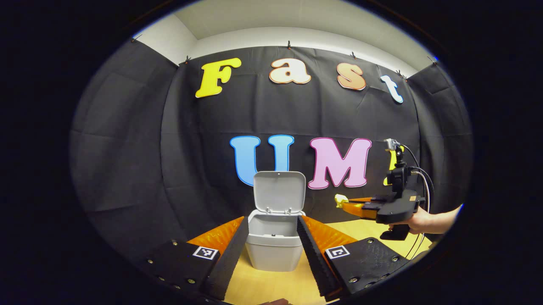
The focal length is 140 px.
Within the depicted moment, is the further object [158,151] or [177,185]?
[177,185]

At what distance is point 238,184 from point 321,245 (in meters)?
0.705

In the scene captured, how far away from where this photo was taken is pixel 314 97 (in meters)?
0.656

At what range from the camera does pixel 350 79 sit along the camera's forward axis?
61.0 cm

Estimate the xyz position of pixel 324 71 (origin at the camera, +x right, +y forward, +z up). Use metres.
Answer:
(0.328, 0.636, 0.590)

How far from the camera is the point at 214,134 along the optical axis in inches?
28.35

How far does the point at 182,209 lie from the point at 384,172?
51.01 inches

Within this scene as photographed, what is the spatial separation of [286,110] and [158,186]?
87.1 cm

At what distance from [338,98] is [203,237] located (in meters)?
0.842

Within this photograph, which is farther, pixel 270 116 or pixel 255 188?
pixel 270 116

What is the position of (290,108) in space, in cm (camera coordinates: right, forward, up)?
(10.4, 67.8, 29.2)

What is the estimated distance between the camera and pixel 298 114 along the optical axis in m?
0.676

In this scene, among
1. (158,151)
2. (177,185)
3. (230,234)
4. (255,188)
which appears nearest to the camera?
(230,234)

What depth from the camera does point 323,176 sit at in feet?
2.246

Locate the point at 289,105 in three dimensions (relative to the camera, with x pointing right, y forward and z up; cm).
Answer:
(9.8, 67.8, 31.1)

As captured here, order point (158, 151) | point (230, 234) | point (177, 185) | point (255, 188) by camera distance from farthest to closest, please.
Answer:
point (177, 185)
point (158, 151)
point (255, 188)
point (230, 234)

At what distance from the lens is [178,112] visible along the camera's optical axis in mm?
674

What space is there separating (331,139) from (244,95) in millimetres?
552

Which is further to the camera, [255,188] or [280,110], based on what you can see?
[280,110]

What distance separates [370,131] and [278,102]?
56.7 centimetres

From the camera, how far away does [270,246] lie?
0.333m

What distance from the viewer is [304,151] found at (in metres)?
0.689

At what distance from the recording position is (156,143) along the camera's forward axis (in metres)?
0.564
